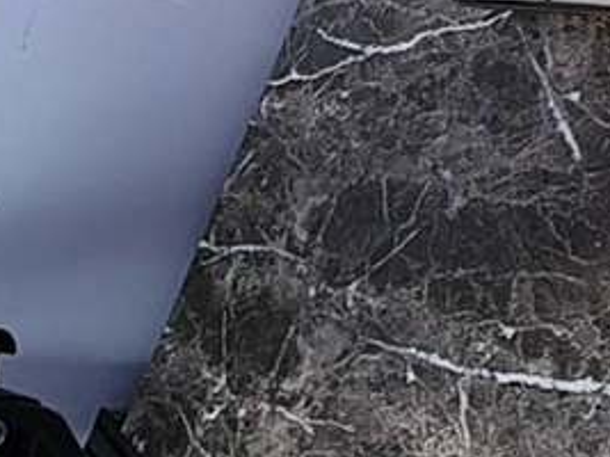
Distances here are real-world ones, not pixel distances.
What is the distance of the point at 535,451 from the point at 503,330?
0.07 meters

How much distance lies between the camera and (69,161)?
67.6 cm

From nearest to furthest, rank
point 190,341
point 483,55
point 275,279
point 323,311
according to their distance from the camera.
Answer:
point 483,55, point 323,311, point 275,279, point 190,341

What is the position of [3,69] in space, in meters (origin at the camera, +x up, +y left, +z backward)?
(0.141, 0.257, -0.634)

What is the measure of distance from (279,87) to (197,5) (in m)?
0.12

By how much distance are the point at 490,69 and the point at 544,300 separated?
0.551ft

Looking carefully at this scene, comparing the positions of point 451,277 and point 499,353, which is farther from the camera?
point 451,277

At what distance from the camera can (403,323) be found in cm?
47.8

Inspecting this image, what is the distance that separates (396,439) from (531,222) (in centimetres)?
14.6

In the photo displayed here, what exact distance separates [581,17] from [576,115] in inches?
2.66

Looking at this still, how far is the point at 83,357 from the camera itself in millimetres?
706

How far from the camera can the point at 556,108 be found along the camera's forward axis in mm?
440

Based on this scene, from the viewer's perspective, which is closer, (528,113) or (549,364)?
(549,364)

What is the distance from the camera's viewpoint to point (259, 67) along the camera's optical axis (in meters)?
0.76

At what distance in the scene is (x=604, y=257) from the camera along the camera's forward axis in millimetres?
384

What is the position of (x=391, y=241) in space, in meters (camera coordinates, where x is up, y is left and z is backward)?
(-0.008, -0.057, -0.514)

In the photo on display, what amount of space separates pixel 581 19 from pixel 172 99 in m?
0.40

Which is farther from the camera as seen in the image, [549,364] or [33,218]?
[33,218]

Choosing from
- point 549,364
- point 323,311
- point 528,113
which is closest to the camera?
point 549,364

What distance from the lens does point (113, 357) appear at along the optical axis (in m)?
0.72

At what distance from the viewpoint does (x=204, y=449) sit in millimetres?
589

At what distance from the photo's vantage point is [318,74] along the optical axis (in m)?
0.66

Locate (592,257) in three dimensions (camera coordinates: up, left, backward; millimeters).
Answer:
(-13, -149, -388)
